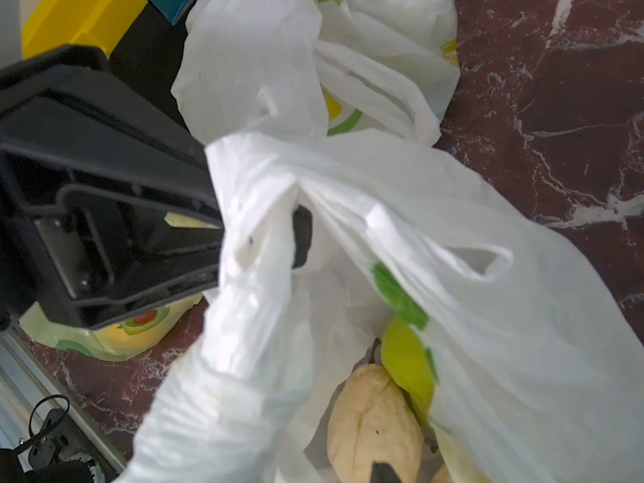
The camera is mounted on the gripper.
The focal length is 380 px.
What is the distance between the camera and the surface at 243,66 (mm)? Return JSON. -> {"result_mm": 235}
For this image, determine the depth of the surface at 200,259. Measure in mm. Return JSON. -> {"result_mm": 120}
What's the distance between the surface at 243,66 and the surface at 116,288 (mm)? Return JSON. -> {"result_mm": 164}
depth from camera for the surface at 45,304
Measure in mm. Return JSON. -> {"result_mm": 118}
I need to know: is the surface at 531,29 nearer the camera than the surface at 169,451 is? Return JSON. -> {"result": false}
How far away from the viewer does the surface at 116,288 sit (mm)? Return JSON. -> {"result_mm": 118}
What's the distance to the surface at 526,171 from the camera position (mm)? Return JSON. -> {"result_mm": 324}
